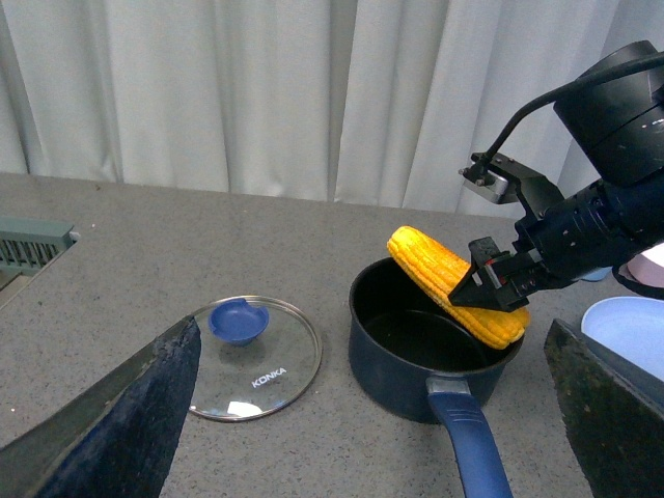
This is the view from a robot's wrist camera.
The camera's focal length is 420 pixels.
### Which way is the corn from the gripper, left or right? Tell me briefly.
My answer: right.

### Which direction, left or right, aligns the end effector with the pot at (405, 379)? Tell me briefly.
Hmm, right.

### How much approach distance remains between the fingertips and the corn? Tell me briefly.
25.3 centimeters from the fingertips.

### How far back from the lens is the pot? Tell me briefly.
That's 35.7 centimeters.

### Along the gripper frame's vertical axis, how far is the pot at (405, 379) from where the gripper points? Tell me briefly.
You'd move 20.4 centimeters down.

